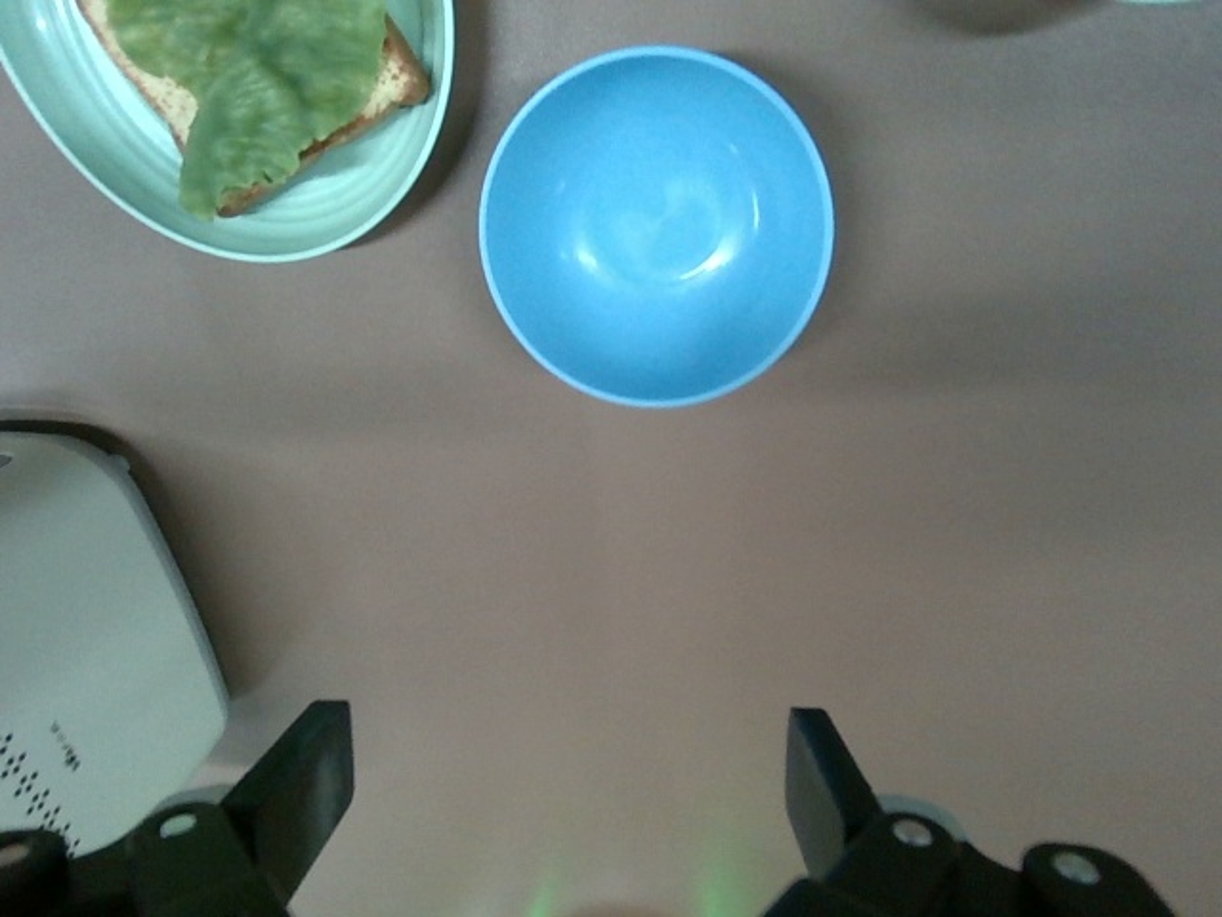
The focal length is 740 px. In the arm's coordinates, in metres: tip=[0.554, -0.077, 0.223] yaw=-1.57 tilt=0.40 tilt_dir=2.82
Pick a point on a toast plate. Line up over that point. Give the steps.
Toast plate: pixel (86, 106)
Going straight down, the gripper lands at: (655, 382)
Gap right in the picture ≈ -0.252 m
Gap up in the picture ≈ 0.129 m
Picture right, in the arm's axes = (cos(yaw), sin(yaw)) = (cos(-1.57), sin(-1.57)) = (0.001, -1.000)
Picture up, in the arm's axes = (-sin(yaw), cos(yaw)) = (1.000, 0.001)
Move = gap right * picture right + gap up * picture up = -0.252 * (0.001, -1.000) + 0.129 * (1.000, 0.001) = (0.129, 0.252) m
New position = tip + move = (0.554, -0.077) + (0.129, 0.252) = (0.683, 0.175) m
Length of the move = sqrt(0.129^2 + 0.252^2) = 0.283 m
Lined up before the move (within 0.02 m)? 0.283 >= 0.02, so no
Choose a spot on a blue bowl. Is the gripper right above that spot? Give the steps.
Blue bowl: pixel (655, 209)
Going straight down, the gripper lands at: (655, 382)
Gap right in the picture ≈ 0.000 m
Gap up in the picture ≈ 0.085 m
Picture right, in the arm's axes = (cos(yaw), sin(yaw)) = (cos(-1.57), sin(-1.57)) = (0.001, -1.000)
Picture up, in the arm's axes = (-sin(yaw), cos(yaw)) = (1.000, 0.001)
Move = gap right * picture right + gap up * picture up = 0.000 * (0.001, -1.000) + 0.085 * (1.000, 0.001) = (0.085, 0.000) m
New position = tip + move = (0.554, -0.077) + (0.085, 0.000) = (0.639, -0.077) m
Length of the move = sqrt(0.085^2 + 0.000^2) = 0.085 m
Lined up (within 0.02 m)? 0.085 >= 0.02, so no
